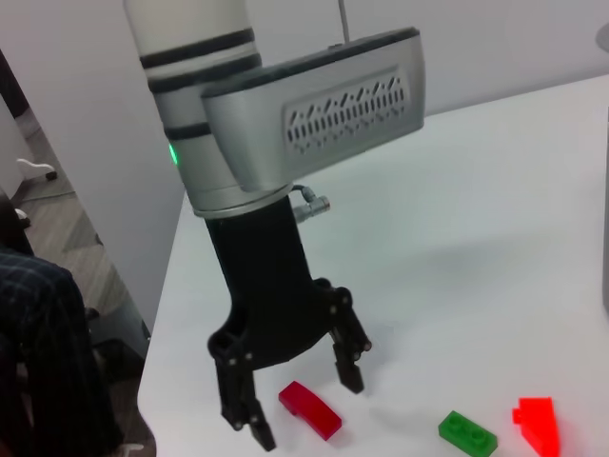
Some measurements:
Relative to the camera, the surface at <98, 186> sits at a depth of 814 mm.
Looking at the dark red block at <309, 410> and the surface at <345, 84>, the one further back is the dark red block at <309, 410>.
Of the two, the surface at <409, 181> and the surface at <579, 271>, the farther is the surface at <409, 181>.
